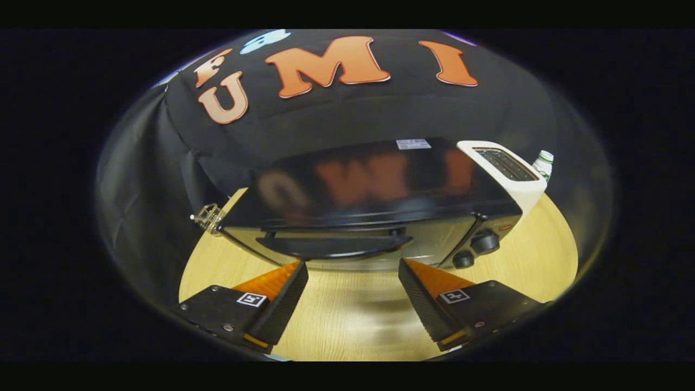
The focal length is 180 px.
- Check which of the table at (347,320) and point (416,282) is farther from the camera. Reply in plain English.
- Of the table at (347,320) and point (416,282), the more distant from the viewpoint is the table at (347,320).
- I want to know how far point (369,234) is from the camera. Reply in plain English.
- From where the picture was taken, point (369,234) is about 15.5 centimetres away.
- distance from camera to point (215,266)? Reply in plain English.
- Point (215,266) is at a depth of 36.9 centimetres.
